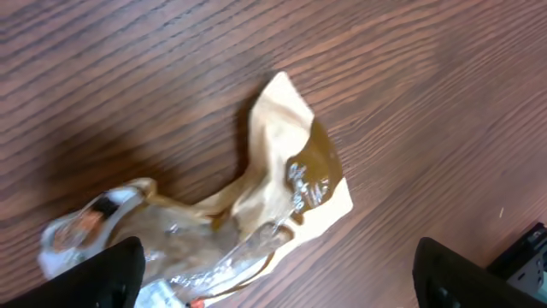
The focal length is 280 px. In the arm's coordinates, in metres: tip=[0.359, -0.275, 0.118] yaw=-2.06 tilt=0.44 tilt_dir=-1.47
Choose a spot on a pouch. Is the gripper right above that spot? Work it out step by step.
Pouch: pixel (257, 201)
Where the gripper would land: (212, 165)
Gap right in the image ≈ 0.024 m
Gap up in the image ≈ -0.017 m
Image right, in the arm's axes = (cos(yaw), sin(yaw)) = (cos(-2.06), sin(-2.06)) = (-0.470, -0.883)
Image up, in the arm's axes = (-sin(yaw), cos(yaw)) = (0.883, -0.470)
Move = gap right * image right + gap up * image up = 0.024 * (-0.470, -0.883) + (-0.017) * (0.883, -0.470) = (-0.026, -0.013) m
Target = tip + move = (0.359, -0.275) + (-0.026, -0.013) = (0.333, -0.288) m
Length of the move = sqrt((-0.026)^2 + (-0.013)^2) = 0.029 m
Lined up (within 0.02 m)? 0.029 >= 0.02, so no
